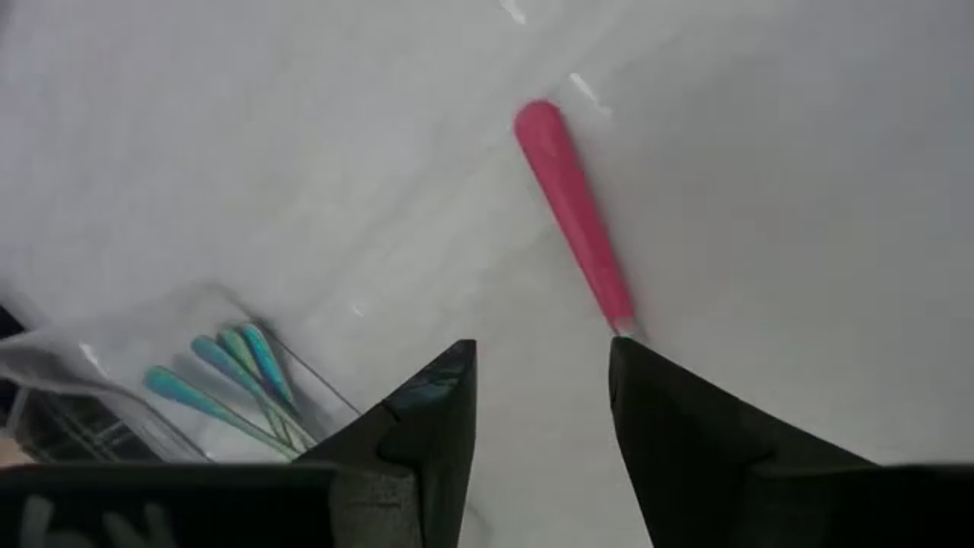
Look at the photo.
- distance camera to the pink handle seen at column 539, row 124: 18.6 cm
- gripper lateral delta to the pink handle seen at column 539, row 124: 0.8 cm right
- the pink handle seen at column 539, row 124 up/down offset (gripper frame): 4.7 cm up
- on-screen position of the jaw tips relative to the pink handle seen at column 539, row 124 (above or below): below
